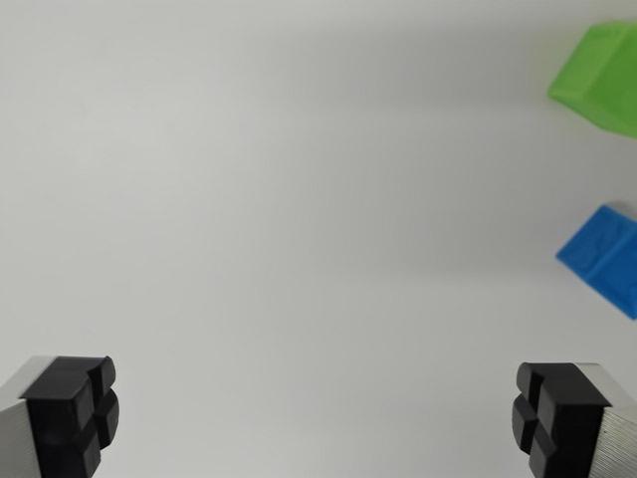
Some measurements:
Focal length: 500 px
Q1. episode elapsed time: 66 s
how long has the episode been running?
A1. 66 s

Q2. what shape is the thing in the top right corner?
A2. It's a block with flat faces and straight edges, like a cube.

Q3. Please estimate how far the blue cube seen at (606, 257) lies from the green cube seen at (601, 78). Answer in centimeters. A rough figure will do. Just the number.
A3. 12

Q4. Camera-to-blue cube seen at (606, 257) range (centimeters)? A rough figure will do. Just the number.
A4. 36

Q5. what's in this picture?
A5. A wrist-camera view of a mostly empty pale surface, with two coloured blocks at the right edge and dark gripper fingertips at the bottom corners.

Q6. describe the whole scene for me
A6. A plain light grey surface fills most of the view, with a green block and a blue block partly cut off at the right edge. Two black gripper fingers show in the bottom corners, and nothing is between them.

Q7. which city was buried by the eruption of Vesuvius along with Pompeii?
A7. Herculaneum was buried in the same eruption.

